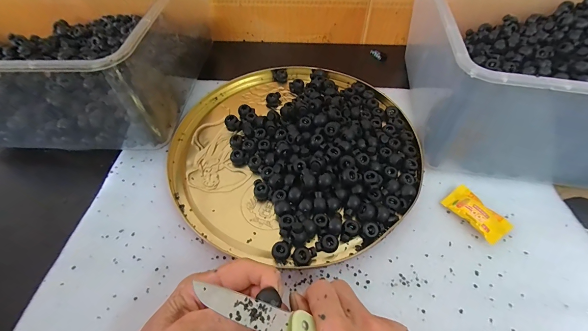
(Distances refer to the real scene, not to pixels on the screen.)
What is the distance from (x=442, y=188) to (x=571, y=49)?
258 mm

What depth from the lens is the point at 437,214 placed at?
12.00 inches

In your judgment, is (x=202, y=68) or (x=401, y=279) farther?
(x=202, y=68)

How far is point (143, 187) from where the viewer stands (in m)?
0.329

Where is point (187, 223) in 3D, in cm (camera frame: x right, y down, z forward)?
(-11.2, 6.1, 30.2)

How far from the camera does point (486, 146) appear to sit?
351mm

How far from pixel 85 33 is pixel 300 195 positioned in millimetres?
387

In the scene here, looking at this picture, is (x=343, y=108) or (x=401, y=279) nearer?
(x=401, y=279)

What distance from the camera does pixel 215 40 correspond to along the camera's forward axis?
1.649ft

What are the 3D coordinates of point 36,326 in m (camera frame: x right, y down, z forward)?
(-0.218, 0.136, 0.243)

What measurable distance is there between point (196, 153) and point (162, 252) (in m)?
0.123

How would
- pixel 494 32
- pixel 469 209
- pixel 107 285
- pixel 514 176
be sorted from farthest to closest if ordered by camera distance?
pixel 494 32, pixel 514 176, pixel 469 209, pixel 107 285

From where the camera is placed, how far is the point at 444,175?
33.1cm

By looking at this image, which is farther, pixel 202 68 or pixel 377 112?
pixel 202 68

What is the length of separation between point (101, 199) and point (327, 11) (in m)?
0.435

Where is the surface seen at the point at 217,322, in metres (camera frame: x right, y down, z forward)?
(-0.049, 0.100, 0.183)

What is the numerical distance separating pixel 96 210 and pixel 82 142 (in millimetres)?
90

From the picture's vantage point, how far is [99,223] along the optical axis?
0.988ft

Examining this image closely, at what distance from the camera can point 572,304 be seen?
246 mm

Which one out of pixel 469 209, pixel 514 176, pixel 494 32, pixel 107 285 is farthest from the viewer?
pixel 494 32

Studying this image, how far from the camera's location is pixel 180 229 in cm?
29.9

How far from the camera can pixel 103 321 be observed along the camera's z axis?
24.7 cm

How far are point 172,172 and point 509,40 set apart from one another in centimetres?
48.8
